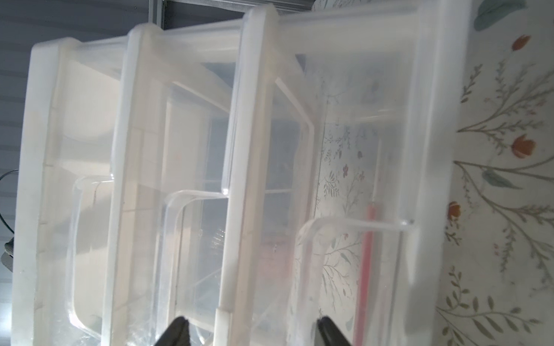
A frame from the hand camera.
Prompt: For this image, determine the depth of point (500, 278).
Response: 149 mm

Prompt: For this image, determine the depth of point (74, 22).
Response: 564 mm

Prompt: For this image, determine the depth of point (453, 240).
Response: 181 mm

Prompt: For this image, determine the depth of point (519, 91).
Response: 153 mm

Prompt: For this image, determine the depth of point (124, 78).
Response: 121 mm

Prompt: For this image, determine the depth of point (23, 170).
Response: 134 mm

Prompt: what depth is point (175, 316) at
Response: 185 mm

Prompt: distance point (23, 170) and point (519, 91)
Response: 284 mm

